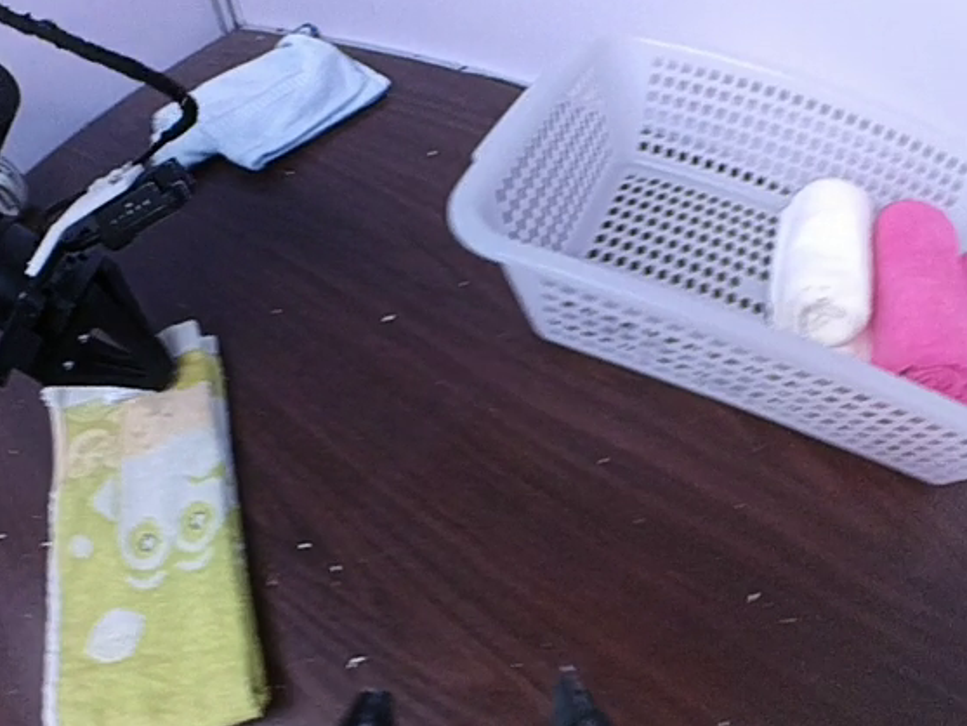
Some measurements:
[request] With the pink roll located at (926,292) as the goal, is the required motion of the basket located at (683,346) to the left or to the right in the image?
A: right
B: left
[reply] A
[request] How should the gripper move laterally to back off from the cream roll located at (823,259): to the right or to the left?
A: left
B: right
[reply] A
